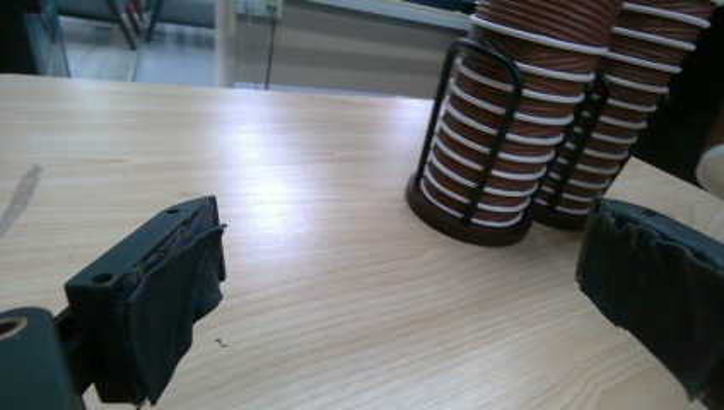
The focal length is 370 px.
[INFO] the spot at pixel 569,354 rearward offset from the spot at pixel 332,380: 4.0 cm
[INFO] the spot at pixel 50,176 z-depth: 25.0 cm
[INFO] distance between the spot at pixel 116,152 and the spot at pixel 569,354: 34.4 cm
